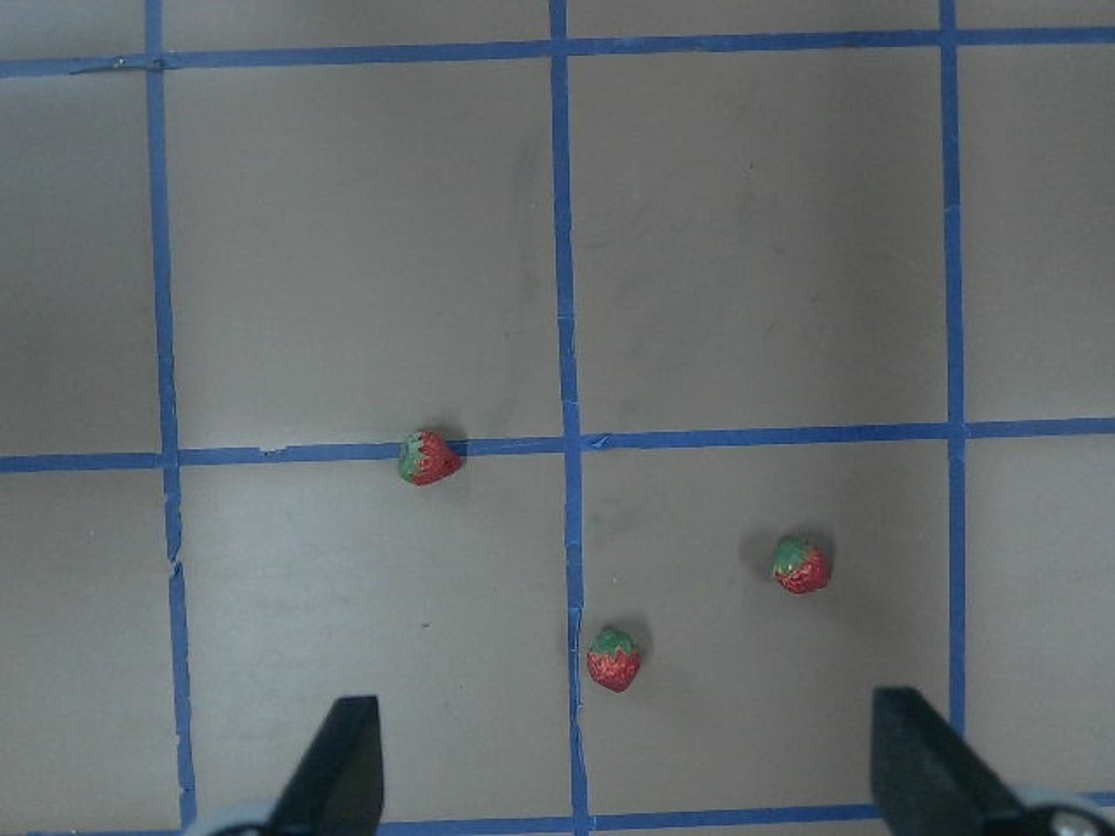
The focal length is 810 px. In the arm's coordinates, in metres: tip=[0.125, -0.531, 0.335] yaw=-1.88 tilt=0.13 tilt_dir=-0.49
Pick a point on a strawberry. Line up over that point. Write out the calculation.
Strawberry: pixel (614, 653)
Spot straight below the gripper: (574, 526)
Offset right in the picture ≈ 0.021 m
Offset up in the picture ≈ -0.073 m
Picture right, in the arm's axes = (cos(yaw), sin(yaw)) = (cos(-1.88), sin(-1.88)) = (-0.304, -0.953)
Picture up, in the arm's axes = (-sin(yaw), cos(yaw)) = (0.953, -0.304)
Move = offset right × picture right + offset up × picture up = 0.021 × (-0.304, -0.953) + (-0.073) × (0.953, -0.304) = (-0.076, 0.002) m
Goal = tip + move = (0.125, -0.531) + (-0.076, 0.002) = (0.049, -0.529) m
Distance to move = √((-0.076)² + 0.002²) = 0.076 m
Lined up to begin with (within 0.02 m)? 0.076 ≥ 0.02, so no
